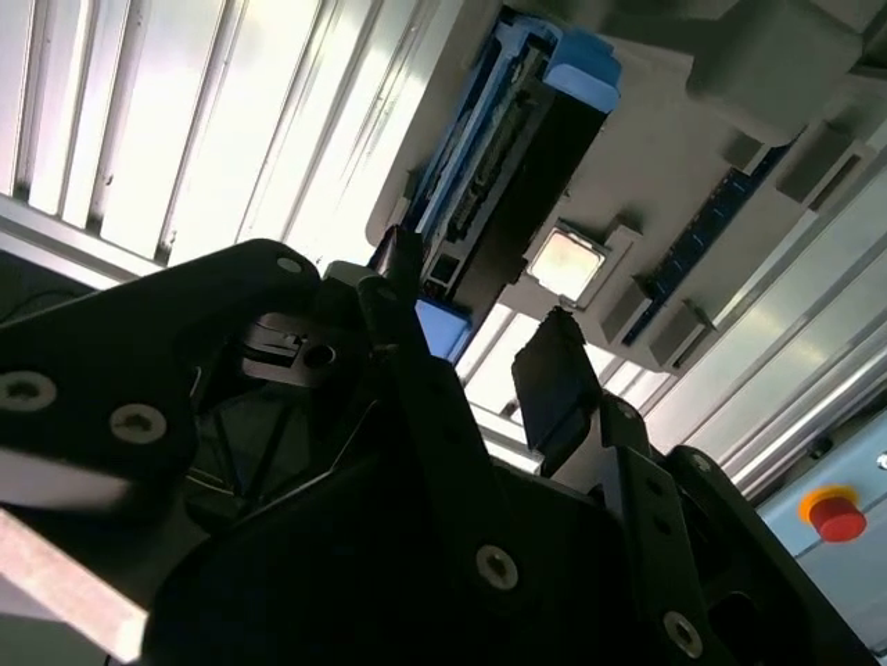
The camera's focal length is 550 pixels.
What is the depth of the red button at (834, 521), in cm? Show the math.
True span ≈ 2.8 cm
Endpoints: (821, 535), (852, 504)
Span in the image = √((852 − 821)² + (535 − 504)²) = 44 px
Distance = focal length × true span ÷ span in the image = 550 × 2.8 ÷ 44 = 35.0 cm
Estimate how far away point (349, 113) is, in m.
0.280
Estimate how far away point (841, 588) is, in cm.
41.9
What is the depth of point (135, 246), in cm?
32.2
